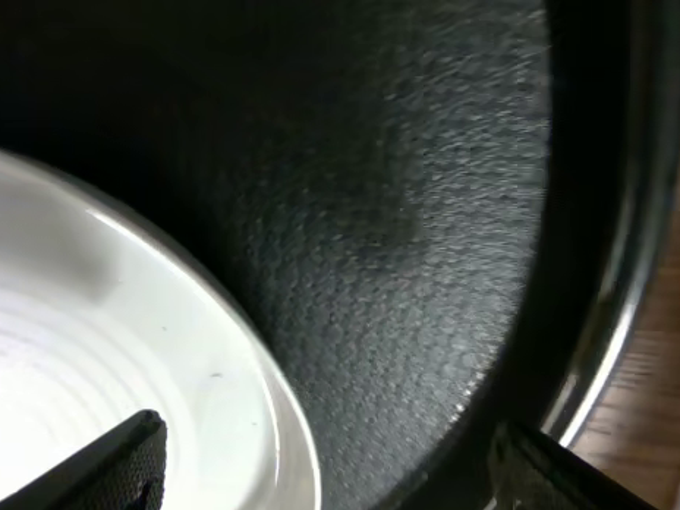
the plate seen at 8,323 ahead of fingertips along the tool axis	3 cm
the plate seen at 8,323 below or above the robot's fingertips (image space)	above
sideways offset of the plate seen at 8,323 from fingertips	left by 8 cm
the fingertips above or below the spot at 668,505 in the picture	above
